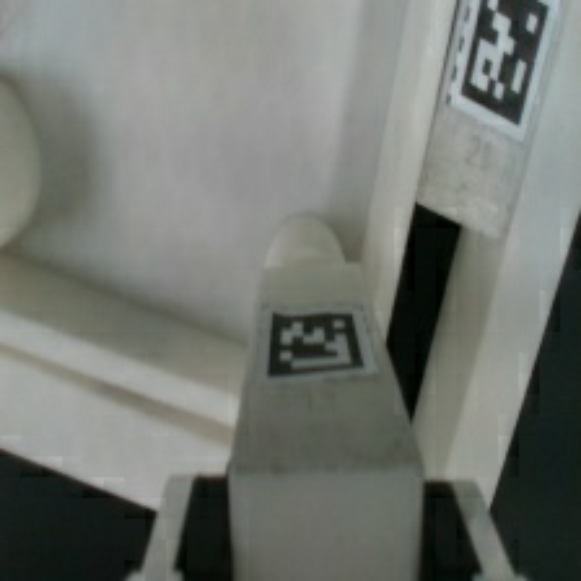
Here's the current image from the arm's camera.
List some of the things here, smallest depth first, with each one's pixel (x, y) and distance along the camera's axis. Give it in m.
1. white round object: [19, 146]; 0.138 m
2. white round object: [299, 239]; 0.143 m

